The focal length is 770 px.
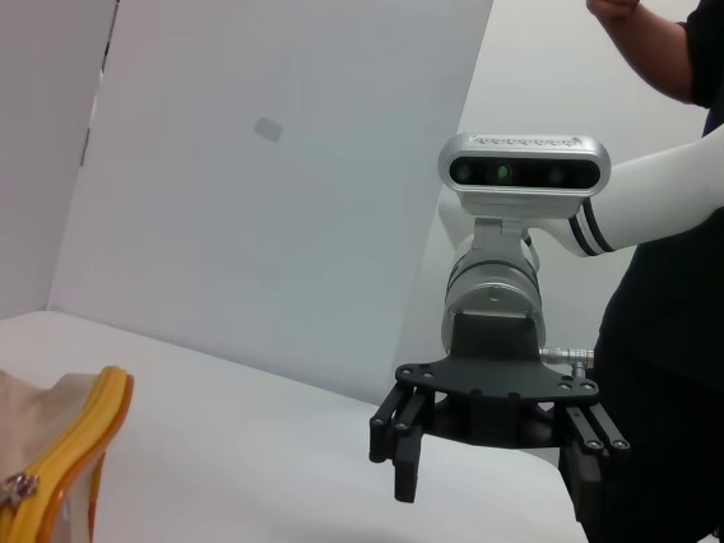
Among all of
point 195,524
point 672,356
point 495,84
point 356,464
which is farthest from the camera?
point 495,84

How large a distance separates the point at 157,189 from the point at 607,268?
3.189ft

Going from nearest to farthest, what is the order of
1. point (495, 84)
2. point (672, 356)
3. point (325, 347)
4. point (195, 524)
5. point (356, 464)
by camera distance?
point (195, 524) < point (356, 464) < point (672, 356) < point (325, 347) < point (495, 84)

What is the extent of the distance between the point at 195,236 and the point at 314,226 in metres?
0.140

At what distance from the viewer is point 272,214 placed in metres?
0.886

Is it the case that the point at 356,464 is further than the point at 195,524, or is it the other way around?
the point at 356,464

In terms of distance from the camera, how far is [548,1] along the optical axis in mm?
1441

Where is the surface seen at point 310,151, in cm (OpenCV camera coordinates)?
(-5.8, -13.7, 87.6)

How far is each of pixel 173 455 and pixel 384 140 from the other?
1.400 ft

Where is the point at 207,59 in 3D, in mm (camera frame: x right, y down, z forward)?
(-176, -242, 882)

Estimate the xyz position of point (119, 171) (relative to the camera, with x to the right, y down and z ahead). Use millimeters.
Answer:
(-282, -117, 902)

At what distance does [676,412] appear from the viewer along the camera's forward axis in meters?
0.789

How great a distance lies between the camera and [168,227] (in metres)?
0.901

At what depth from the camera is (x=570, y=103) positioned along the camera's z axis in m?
1.450

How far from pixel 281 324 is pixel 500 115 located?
756 mm

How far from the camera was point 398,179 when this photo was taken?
869 millimetres

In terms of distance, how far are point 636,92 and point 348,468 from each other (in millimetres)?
1050

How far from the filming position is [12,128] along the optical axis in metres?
0.746

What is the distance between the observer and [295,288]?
890 mm

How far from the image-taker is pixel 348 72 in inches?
34.07

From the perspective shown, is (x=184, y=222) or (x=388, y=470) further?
(x=184, y=222)

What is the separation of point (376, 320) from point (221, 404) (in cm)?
21.8

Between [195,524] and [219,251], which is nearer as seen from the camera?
[195,524]
